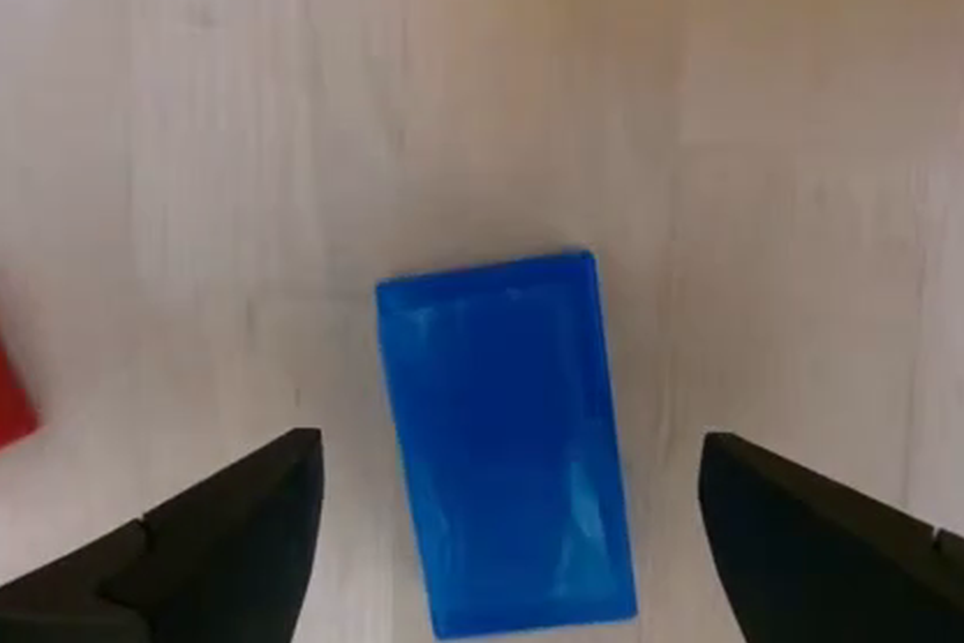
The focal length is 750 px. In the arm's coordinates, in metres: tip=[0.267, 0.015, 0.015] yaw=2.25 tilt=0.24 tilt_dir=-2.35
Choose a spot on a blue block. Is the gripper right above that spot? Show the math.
Blue block: pixel (505, 445)
Going straight down, the gripper lands at: (504, 443)
Error right in the picture ~ 0.000 m
Error up in the picture ~ -0.001 m
Picture right, in the arm's axes = (cos(yaw), sin(yaw)) = (cos(2.25), sin(2.25)) = (-0.628, 0.778)
Picture up, in the arm's axes = (-sin(yaw), cos(yaw)) = (-0.778, -0.628)
Move = error right * picture right + error up * picture up = 0.000 * (-0.628, 0.778) + (-0.001) * (-0.778, -0.628) = (0.001, 0.001) m
New position = tip + move = (0.267, 0.015) + (0.001, 0.001) = (0.268, 0.016) m
Distance to move = sqrt(0.001**2 + 0.001**2) = 0.001 m
Lined up (within 0.02 m)? 0.001 < 0.02, so yes
